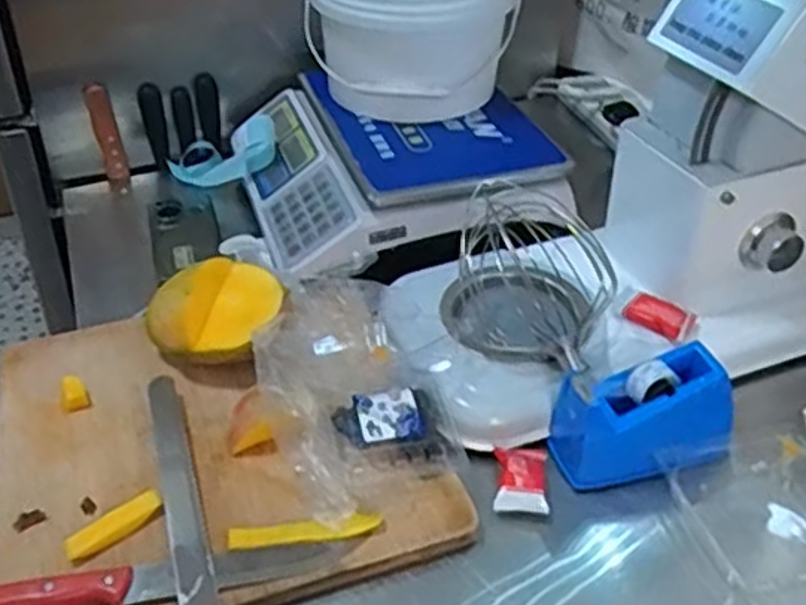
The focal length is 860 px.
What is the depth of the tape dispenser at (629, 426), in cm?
70.9
